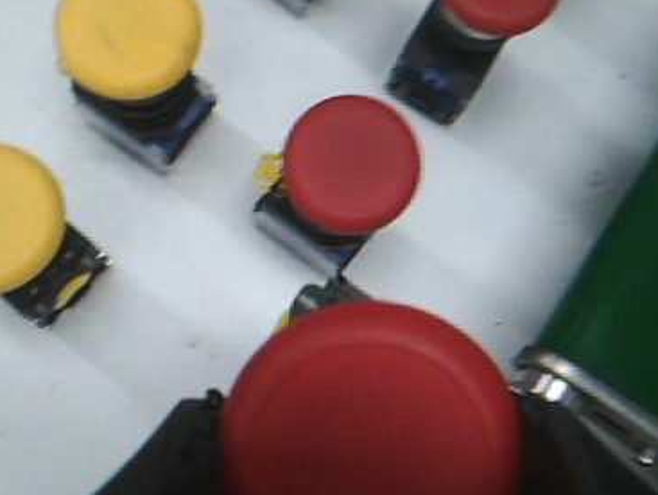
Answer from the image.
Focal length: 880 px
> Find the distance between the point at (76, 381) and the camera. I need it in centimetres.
around 28.9 cm
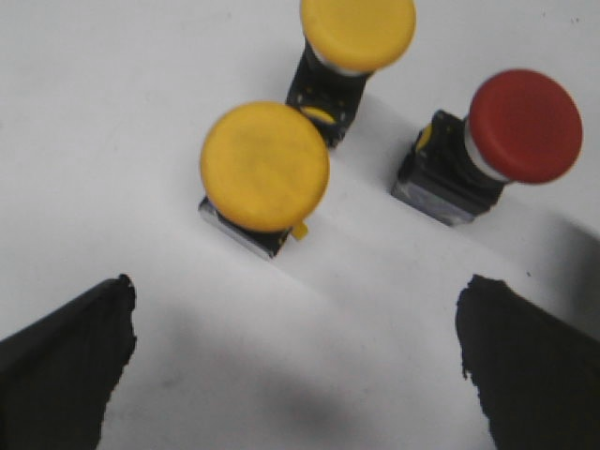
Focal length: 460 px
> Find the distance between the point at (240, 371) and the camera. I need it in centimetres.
around 19.0 cm
